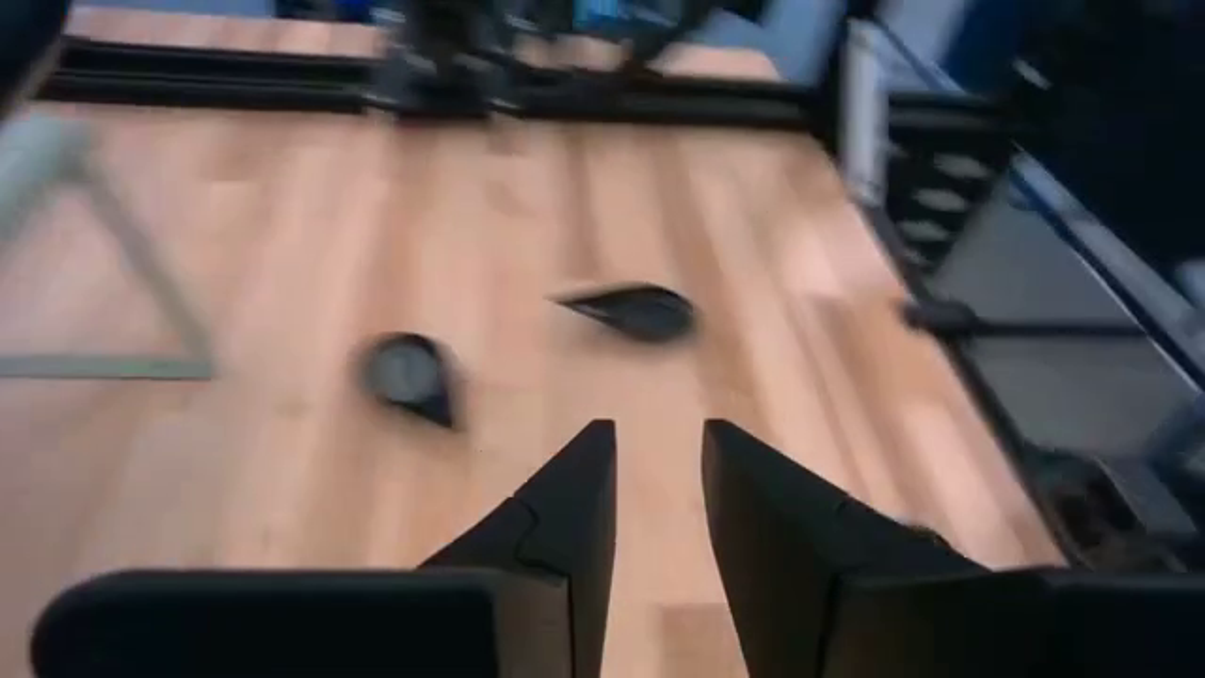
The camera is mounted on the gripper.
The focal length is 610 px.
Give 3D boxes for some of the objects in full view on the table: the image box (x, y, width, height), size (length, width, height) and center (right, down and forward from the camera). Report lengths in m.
- black teardrop-shaped object: [555, 282, 140, 61], [0.088, 0.034, 0.017], [0.018, -0.017, 0.406] m

